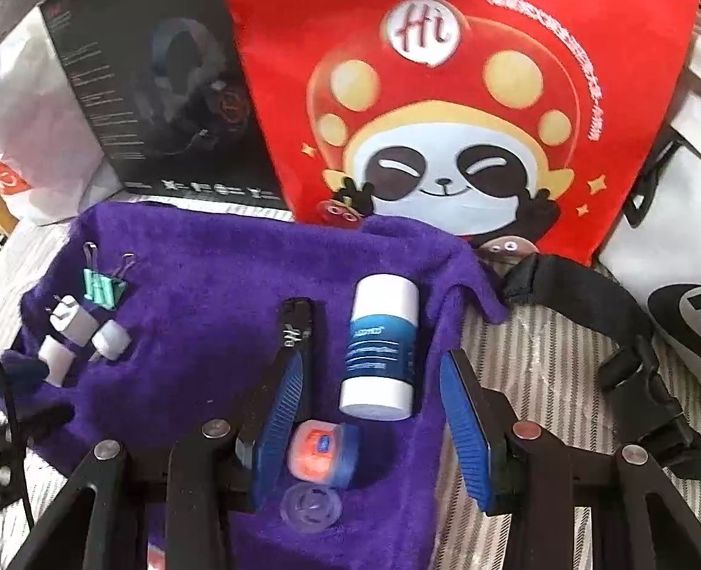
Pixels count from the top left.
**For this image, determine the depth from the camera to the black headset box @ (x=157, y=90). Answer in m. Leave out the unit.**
0.225

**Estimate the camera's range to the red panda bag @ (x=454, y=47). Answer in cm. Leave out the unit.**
14.0

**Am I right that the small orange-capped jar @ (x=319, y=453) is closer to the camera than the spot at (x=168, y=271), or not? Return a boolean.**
true

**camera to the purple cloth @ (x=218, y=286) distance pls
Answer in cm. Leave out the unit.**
26.1

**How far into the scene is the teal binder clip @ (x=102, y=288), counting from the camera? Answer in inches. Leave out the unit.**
10.1

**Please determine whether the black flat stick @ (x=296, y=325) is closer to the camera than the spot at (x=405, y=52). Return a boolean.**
false

